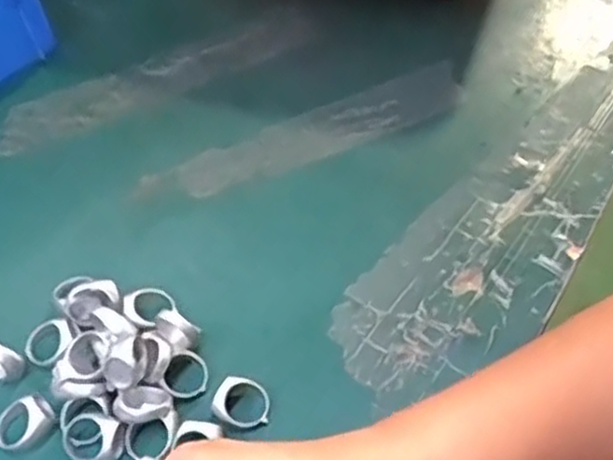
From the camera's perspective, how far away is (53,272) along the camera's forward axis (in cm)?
43.5

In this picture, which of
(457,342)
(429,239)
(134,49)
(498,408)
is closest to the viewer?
(498,408)

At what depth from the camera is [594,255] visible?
1137mm

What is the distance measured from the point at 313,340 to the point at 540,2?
325 millimetres

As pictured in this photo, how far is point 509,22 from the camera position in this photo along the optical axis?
541mm

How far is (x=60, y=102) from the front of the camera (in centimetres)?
51.9

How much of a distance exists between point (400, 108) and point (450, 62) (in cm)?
5.7

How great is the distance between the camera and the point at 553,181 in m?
0.449

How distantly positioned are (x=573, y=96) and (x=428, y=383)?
23.6cm

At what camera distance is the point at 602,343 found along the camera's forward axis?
0.300 metres

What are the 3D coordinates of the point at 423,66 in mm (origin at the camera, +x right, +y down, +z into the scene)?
(81, -113, 510)

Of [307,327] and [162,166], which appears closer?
[307,327]

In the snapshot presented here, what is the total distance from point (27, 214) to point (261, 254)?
0.482 feet

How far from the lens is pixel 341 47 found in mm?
529

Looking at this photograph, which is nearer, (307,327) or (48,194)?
(307,327)

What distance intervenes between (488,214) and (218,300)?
0.166m

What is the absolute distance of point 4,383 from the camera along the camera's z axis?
15.57 inches

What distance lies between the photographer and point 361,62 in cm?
51.5

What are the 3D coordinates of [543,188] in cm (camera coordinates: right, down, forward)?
(14.7, -2.6, 44.6)

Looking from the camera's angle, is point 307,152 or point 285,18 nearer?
point 307,152

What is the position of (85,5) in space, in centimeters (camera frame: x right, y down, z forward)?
(-16.1, -16.6, 57.5)

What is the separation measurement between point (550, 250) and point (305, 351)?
0.506ft

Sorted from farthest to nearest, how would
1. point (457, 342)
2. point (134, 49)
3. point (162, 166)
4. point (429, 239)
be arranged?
point (134, 49) > point (162, 166) > point (429, 239) > point (457, 342)
